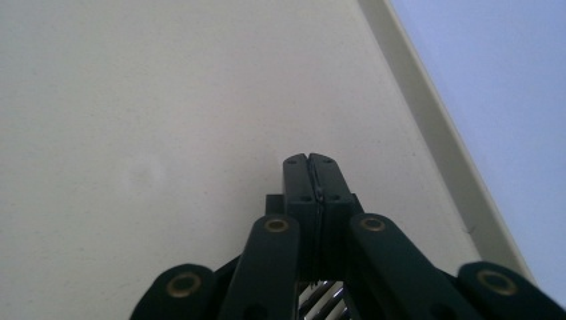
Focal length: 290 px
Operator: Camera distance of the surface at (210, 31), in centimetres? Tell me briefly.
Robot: From where the picture was taken, the surface at (210, 31) is about 15.3 cm away.
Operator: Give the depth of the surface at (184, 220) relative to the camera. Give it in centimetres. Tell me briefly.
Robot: The distance from the camera to the surface at (184, 220) is 12.4 cm.
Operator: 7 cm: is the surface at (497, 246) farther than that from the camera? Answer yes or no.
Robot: yes
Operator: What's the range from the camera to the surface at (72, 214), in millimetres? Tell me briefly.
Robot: The surface at (72, 214) has a depth from the camera of 122 mm.
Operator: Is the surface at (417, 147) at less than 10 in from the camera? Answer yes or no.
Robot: yes
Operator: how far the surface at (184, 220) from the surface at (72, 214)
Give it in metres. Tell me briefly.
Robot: A string stretched from the surface at (184, 220) to the surface at (72, 214) would measure 0.047 m.
